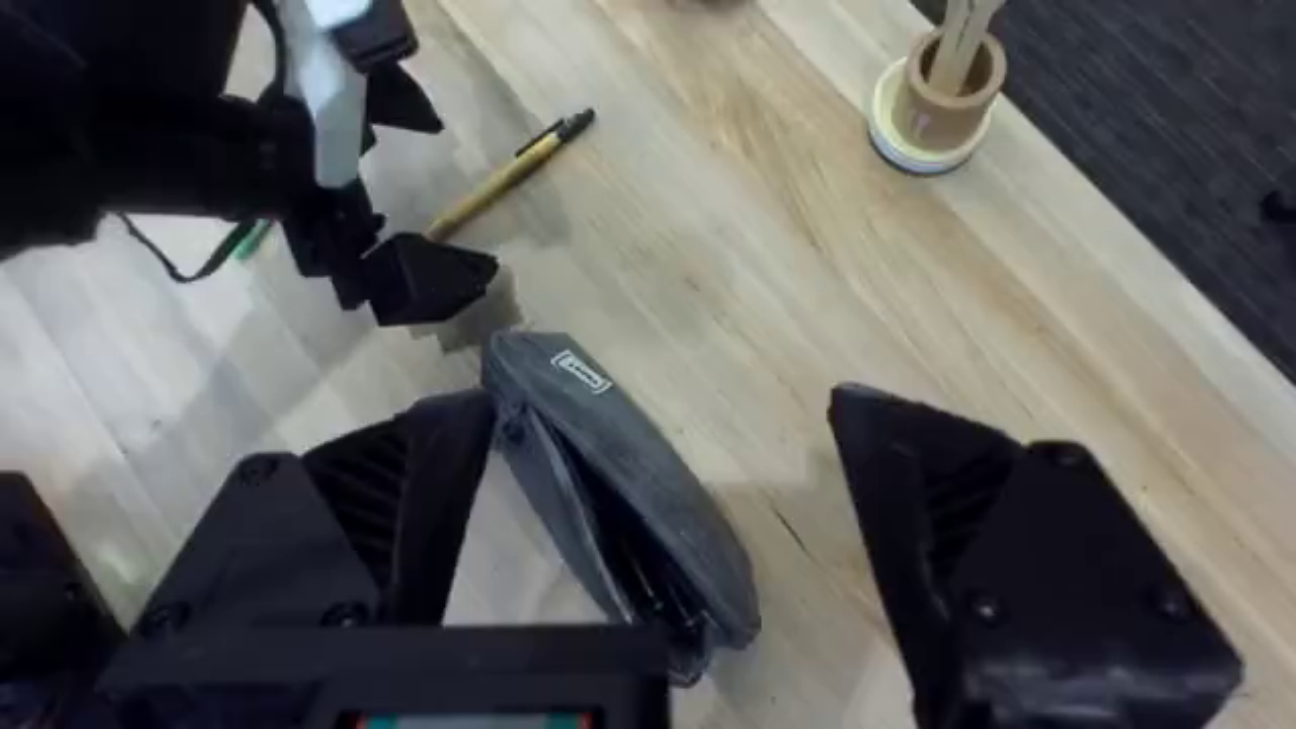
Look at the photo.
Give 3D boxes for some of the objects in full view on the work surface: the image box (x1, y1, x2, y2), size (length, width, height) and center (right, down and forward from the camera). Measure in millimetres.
- gray pencil case: [482, 332, 759, 684], [220, 87, 101], [-21, 76, 437] mm

